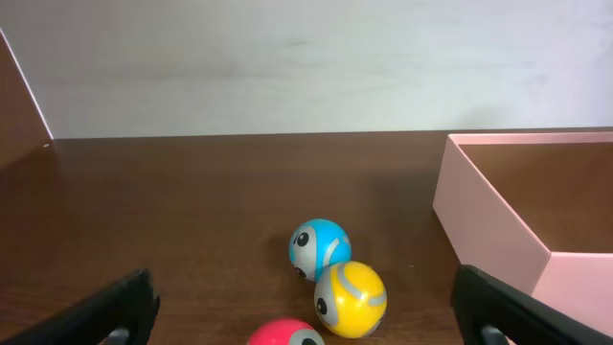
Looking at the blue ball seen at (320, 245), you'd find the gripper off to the left in this shot.
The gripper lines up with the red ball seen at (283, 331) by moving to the left.
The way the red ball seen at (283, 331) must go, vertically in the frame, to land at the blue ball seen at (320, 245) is up.
